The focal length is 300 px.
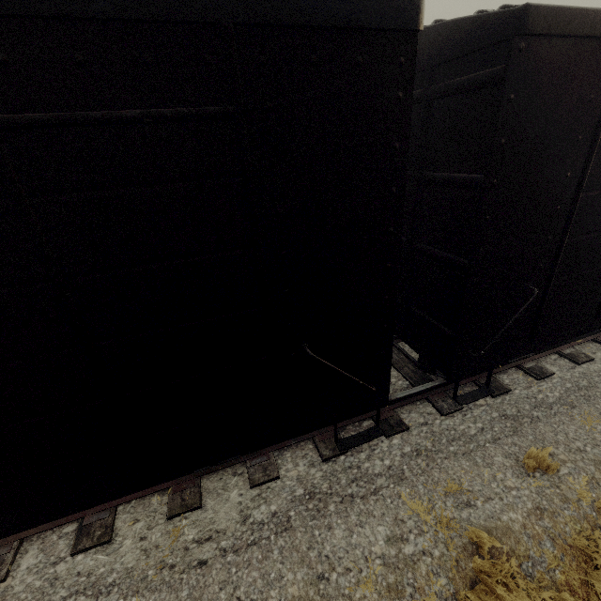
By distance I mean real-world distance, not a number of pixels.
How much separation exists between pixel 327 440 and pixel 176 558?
227cm

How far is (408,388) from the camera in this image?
17.7 ft

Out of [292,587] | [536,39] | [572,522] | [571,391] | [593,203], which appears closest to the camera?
[536,39]

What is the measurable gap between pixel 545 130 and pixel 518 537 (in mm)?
4431

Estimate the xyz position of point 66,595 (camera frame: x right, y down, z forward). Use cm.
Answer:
(-247, 311, 317)

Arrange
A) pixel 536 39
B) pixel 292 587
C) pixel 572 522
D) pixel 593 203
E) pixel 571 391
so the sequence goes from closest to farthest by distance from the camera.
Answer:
pixel 536 39 → pixel 292 587 → pixel 593 203 → pixel 572 522 → pixel 571 391

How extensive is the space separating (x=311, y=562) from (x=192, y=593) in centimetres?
129

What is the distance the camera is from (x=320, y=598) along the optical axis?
3088 mm

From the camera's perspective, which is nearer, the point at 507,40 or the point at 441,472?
the point at 507,40

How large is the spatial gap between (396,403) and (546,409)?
2400 millimetres

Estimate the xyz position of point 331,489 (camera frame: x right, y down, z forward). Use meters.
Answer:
(0.41, 2.49, 3.96)

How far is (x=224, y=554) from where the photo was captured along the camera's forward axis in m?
3.47

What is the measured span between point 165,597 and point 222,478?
1.24 metres

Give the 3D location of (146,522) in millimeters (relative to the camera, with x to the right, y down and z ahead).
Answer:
(-1905, 2738, 3705)

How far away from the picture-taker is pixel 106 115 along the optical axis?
1691 millimetres

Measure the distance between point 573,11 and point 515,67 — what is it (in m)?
0.56

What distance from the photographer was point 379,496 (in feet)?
12.9

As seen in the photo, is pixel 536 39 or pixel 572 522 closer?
pixel 536 39

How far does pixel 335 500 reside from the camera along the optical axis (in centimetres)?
388

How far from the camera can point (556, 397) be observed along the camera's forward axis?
16.6 feet

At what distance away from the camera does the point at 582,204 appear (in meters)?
3.38

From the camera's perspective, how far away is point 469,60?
2781mm

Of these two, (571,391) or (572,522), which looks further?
(571,391)
